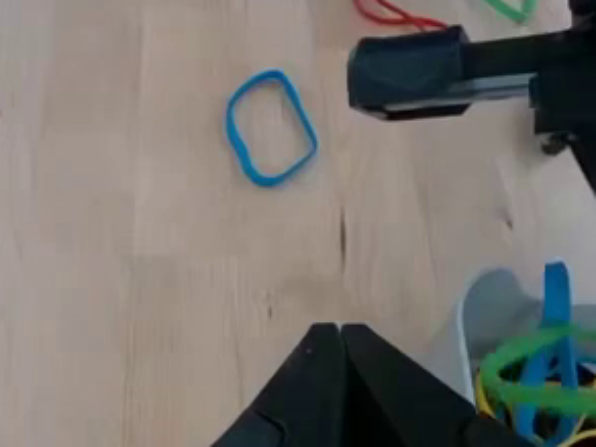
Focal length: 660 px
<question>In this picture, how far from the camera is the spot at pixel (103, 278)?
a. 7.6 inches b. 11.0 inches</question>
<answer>b</answer>
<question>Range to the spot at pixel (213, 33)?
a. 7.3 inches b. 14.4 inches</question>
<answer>b</answer>
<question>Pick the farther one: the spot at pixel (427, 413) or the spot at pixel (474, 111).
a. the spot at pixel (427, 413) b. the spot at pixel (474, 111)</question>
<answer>b</answer>
